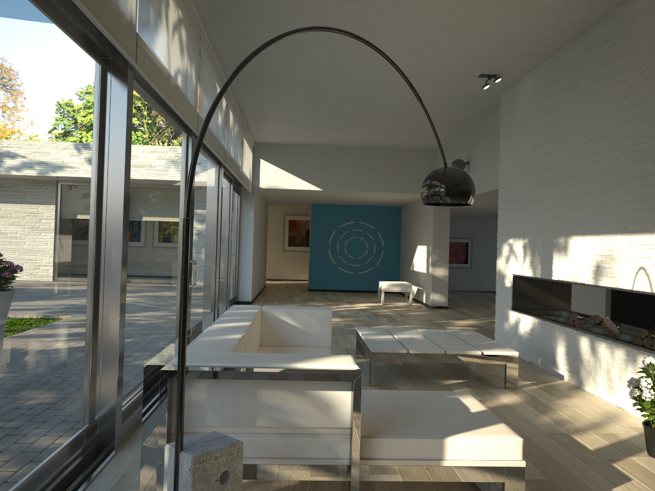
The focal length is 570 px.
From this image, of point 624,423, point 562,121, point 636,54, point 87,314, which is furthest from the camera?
point 562,121

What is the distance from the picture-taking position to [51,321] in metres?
2.50

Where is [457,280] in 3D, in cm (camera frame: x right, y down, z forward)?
(355, 117, 1547)

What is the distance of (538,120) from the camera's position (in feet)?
19.0

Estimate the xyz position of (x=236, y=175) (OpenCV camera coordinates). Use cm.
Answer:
(-130, -90, 816)

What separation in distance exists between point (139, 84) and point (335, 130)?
612 centimetres

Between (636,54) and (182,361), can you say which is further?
(636,54)

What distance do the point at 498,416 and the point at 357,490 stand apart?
202 cm

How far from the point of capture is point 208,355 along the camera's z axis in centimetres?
240

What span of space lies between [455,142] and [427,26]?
478 centimetres

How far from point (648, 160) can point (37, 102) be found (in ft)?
12.4

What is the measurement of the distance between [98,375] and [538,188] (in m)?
4.49

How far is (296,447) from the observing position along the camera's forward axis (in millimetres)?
2269

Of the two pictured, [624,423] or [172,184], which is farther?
[172,184]

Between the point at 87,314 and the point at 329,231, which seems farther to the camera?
the point at 329,231

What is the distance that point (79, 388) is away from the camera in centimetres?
285

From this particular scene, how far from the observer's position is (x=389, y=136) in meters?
9.73

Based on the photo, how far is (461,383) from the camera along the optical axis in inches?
190

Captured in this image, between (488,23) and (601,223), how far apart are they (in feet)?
6.24

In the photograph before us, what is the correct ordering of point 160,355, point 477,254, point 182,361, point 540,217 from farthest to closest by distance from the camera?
1. point 477,254
2. point 540,217
3. point 160,355
4. point 182,361

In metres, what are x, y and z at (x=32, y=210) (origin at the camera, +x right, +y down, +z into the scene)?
(-1.19, -0.11, 2.29)

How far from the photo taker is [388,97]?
7218mm

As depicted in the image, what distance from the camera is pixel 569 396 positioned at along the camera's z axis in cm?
448
